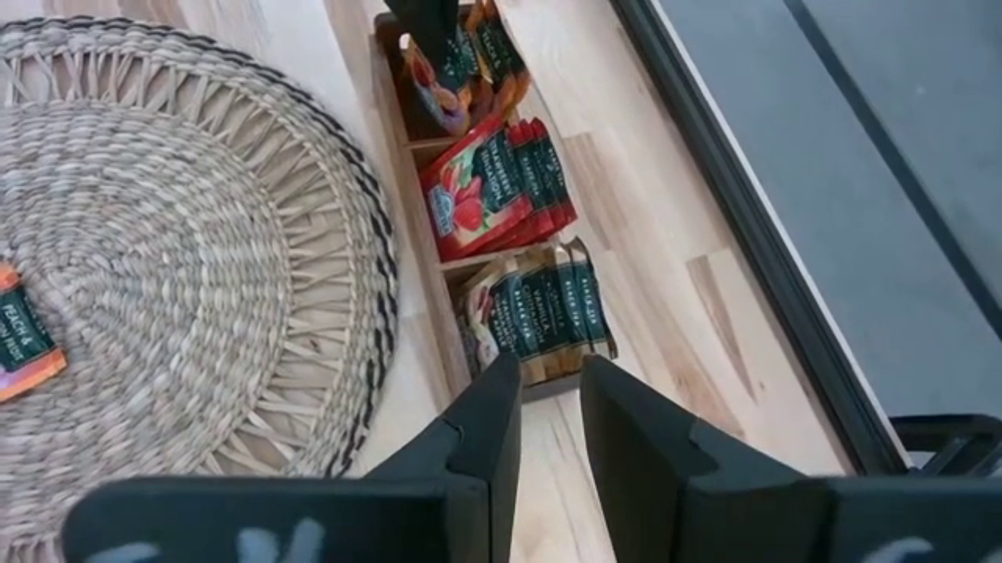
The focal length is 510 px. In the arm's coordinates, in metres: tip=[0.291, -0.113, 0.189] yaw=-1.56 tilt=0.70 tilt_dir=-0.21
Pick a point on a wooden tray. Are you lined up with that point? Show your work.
Wooden tray: pixel (418, 138)
Going straight down, the gripper lands at: (455, 425)
Offset right in the image ≈ -0.032 m
Offset up in the image ≈ 0.170 m
Image right, in the arm's axes = (cos(yaw), sin(yaw)) = (cos(-1.56), sin(-1.56)) = (0.011, -1.000)
Image up, in the arm's axes = (-sin(yaw), cos(yaw)) = (1.000, 0.011)
Move = offset right × image right + offset up × image up = -0.032 × (0.011, -1.000) + 0.170 × (1.000, 0.011) = (0.170, 0.034) m
New position = tip + move = (0.291, -0.113) + (0.170, 0.034) = (0.461, -0.079) m
Distance to move = √(0.170² + 0.034²) = 0.173 m
Lined up (within 0.02 m)? 0.173 ≥ 0.02, so no
